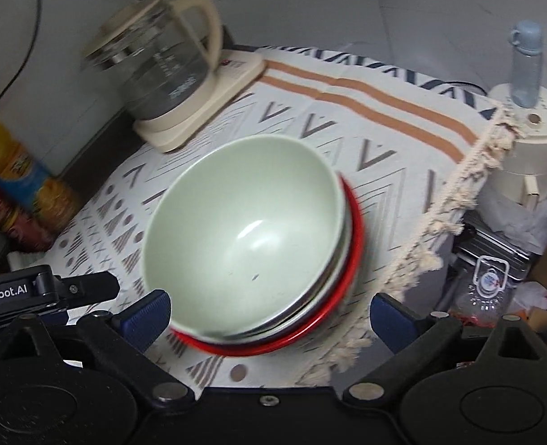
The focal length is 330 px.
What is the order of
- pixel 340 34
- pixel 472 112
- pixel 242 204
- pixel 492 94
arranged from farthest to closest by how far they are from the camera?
1. pixel 340 34
2. pixel 492 94
3. pixel 472 112
4. pixel 242 204

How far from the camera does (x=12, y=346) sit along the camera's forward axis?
0.211 ft

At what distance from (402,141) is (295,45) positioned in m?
0.559

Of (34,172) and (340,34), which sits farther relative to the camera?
(340,34)

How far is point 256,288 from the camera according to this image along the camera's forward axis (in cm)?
26.7

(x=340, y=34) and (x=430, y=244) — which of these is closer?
(x=430, y=244)

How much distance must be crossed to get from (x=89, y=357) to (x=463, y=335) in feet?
0.334

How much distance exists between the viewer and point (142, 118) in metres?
0.466

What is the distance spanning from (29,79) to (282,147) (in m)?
0.486

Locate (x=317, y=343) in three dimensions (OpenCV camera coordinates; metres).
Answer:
(0.037, 0.101, 0.263)

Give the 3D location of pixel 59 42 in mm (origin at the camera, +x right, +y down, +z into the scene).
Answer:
(-361, -300, 415)

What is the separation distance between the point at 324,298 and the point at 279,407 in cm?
12.5

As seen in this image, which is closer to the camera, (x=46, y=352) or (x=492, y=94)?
(x=46, y=352)

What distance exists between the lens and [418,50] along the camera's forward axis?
0.930m

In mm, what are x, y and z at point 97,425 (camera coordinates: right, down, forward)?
(-29, 34, 43)

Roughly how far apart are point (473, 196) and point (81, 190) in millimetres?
590

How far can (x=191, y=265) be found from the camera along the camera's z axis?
268 mm

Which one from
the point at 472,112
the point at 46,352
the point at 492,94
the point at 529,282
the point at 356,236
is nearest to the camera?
the point at 46,352

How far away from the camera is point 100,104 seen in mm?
527

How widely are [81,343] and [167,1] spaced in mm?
471

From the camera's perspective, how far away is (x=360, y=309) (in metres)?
0.268

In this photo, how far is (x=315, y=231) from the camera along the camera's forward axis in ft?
0.850

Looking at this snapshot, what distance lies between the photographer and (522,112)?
559 millimetres
